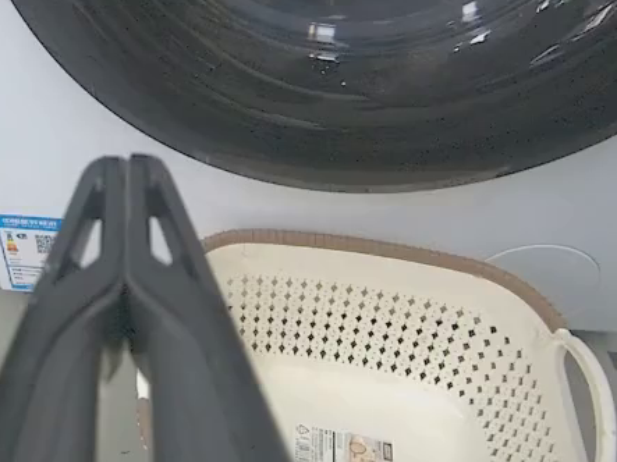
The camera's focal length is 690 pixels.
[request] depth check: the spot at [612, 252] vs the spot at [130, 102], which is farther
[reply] spot at [612, 252]
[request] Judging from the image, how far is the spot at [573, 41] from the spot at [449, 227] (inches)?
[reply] 8
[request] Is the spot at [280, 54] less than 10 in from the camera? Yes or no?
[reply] no
